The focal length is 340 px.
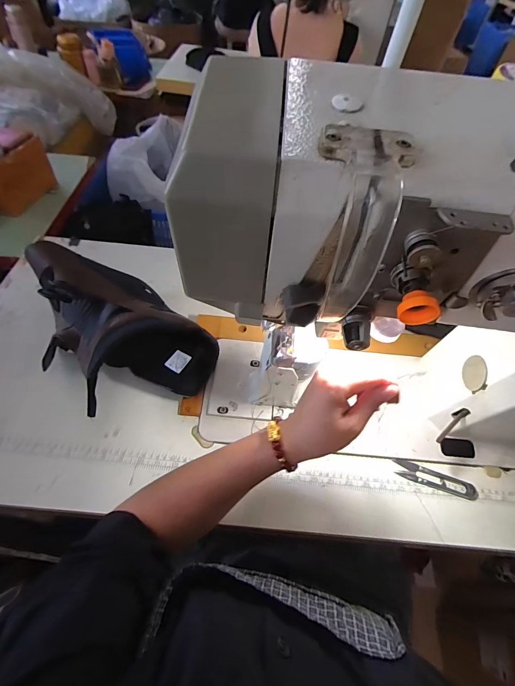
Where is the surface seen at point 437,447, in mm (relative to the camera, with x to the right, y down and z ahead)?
(281, 163, 524)

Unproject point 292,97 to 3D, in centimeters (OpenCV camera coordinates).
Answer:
(2.0, -14.0, 19.1)

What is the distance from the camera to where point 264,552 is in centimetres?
53.4

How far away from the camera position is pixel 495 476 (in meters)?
0.506

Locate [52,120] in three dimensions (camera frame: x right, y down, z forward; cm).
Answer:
(-73.5, -79.8, 120.4)

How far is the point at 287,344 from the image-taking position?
0.394m

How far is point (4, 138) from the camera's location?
80.4cm

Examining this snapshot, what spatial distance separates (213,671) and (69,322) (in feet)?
1.464

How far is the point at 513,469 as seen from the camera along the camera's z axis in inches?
20.24

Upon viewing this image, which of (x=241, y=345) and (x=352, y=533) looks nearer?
(x=352, y=533)

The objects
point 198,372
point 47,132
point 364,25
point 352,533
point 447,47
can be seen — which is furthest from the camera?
point 447,47

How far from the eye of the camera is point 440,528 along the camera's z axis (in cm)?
46.3

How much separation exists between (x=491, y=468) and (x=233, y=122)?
23.02 inches

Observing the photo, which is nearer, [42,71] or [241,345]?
[241,345]

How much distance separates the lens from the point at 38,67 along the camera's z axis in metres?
1.189

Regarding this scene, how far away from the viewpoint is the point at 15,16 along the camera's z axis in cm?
139.7

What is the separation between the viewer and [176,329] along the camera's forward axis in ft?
1.466

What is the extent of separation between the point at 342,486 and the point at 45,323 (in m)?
0.653

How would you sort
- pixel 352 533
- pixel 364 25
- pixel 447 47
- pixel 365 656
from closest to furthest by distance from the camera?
pixel 365 656
pixel 352 533
pixel 364 25
pixel 447 47

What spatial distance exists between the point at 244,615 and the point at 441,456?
1.295ft

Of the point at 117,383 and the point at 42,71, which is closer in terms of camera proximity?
the point at 117,383

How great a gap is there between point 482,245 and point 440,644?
1229mm

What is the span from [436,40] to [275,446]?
7.963 feet
